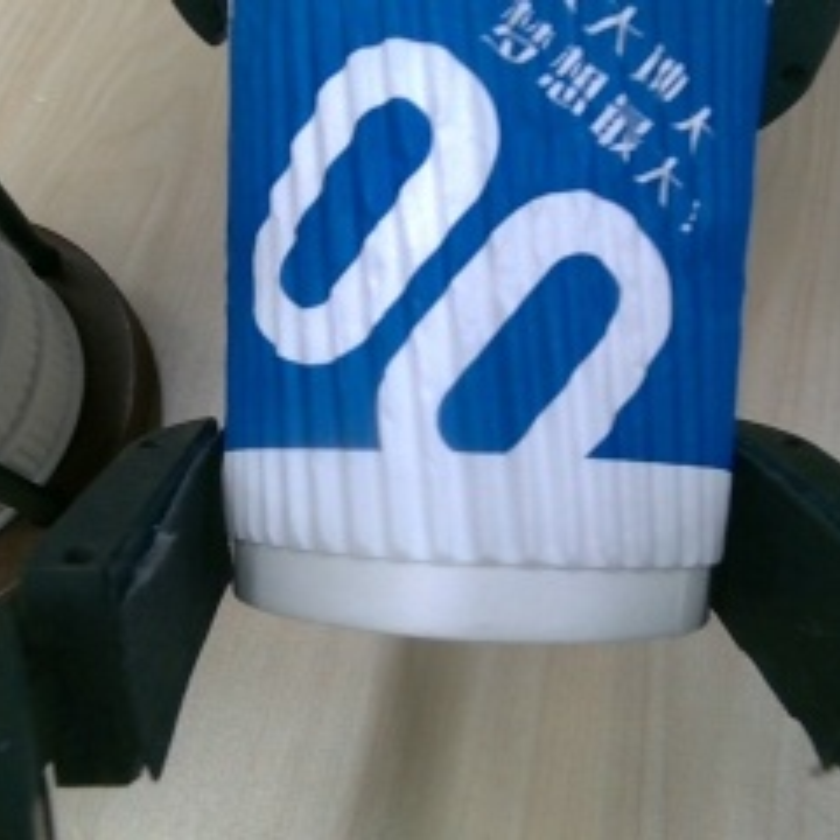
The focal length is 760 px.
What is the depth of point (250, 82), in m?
0.08
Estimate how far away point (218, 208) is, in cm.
20.7
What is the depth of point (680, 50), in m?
0.06
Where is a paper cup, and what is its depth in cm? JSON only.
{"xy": [495, 155], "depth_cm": 6.0}
